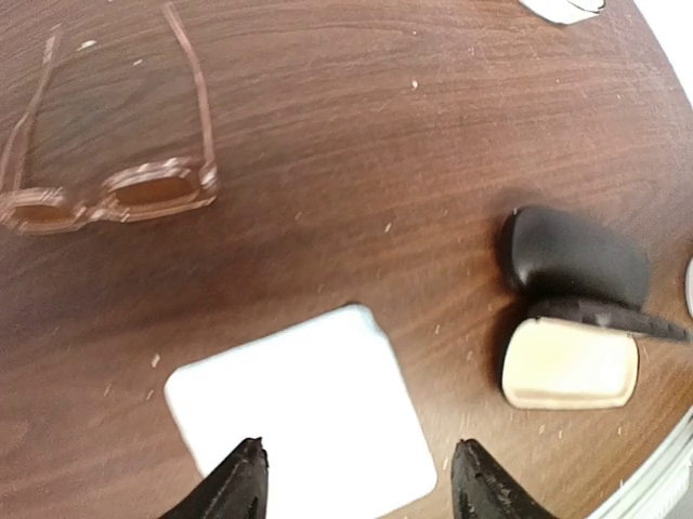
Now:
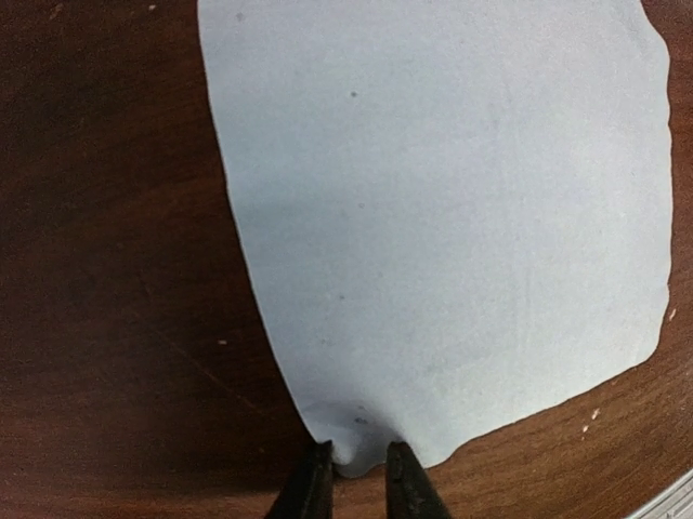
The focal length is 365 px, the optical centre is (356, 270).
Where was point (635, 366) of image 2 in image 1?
[423, 494]
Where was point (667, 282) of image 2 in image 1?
[430, 450]
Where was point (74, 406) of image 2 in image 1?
out of view
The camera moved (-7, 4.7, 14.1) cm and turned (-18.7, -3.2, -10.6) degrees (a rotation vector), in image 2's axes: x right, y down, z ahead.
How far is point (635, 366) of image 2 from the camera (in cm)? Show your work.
In image 1: (423, 494)
Lens distortion: too large to triangulate
Depth ≈ 10.8 cm
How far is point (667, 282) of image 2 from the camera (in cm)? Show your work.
In image 1: (430, 450)
Lens distortion: too large to triangulate
Depth ≈ 10.1 cm
